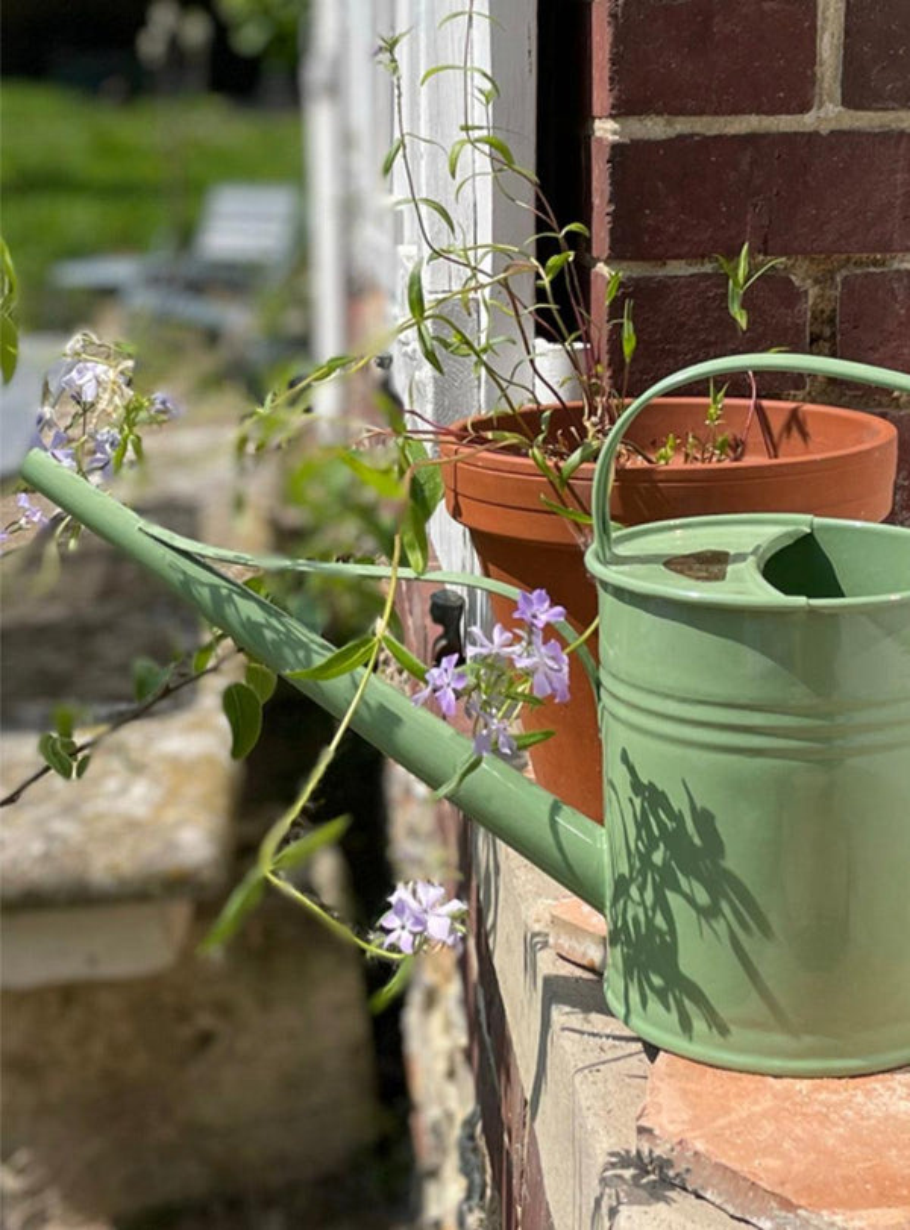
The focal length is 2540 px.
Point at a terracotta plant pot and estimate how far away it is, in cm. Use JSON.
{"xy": [649, 493], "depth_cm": 120.9}
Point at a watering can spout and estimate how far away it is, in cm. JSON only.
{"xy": [335, 695], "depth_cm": 117.7}
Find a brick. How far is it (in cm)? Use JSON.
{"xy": [707, 325], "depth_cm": 135.3}
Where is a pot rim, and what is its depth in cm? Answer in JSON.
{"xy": [695, 469], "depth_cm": 120.3}
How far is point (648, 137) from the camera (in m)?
1.311
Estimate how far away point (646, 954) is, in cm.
112.8
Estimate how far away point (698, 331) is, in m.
1.353
